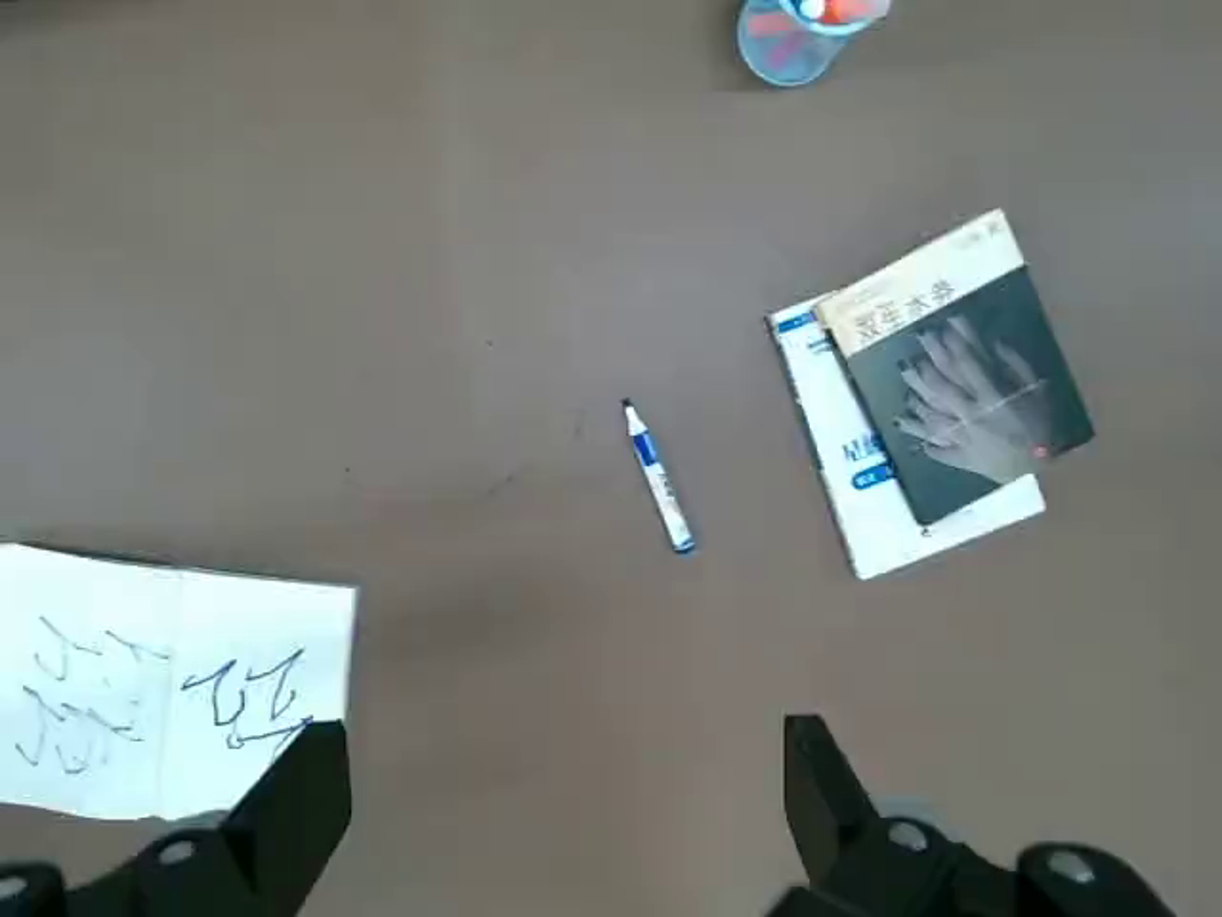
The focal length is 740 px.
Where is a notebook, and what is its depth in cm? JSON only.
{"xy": [944, 335], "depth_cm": 59.4}
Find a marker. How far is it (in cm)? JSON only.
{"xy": [646, 453], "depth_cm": 61.5}
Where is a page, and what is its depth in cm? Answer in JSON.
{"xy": [86, 640], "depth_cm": 59.5}
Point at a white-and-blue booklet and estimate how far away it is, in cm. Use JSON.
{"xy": [884, 539], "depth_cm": 62.6}
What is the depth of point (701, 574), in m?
0.630
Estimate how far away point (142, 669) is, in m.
0.599
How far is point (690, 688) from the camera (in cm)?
63.8
